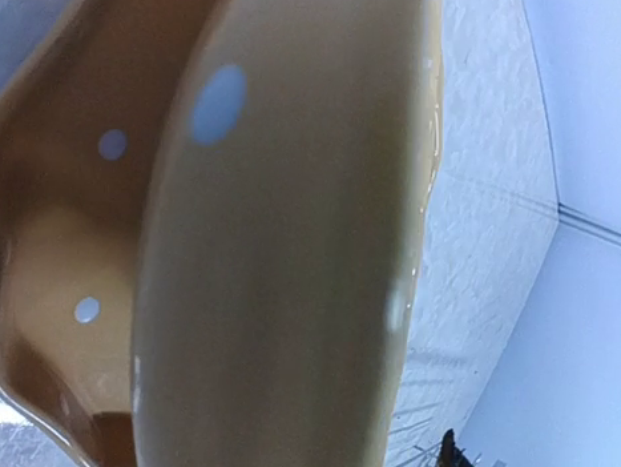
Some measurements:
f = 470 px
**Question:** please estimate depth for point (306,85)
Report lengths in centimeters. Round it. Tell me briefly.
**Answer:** Maybe 6 centimeters.

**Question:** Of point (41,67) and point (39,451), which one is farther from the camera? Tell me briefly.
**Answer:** Point (39,451), by depth.

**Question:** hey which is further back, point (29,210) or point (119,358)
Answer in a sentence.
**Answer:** That's point (119,358).

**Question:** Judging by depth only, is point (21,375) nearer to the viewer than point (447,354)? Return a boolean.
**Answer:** True

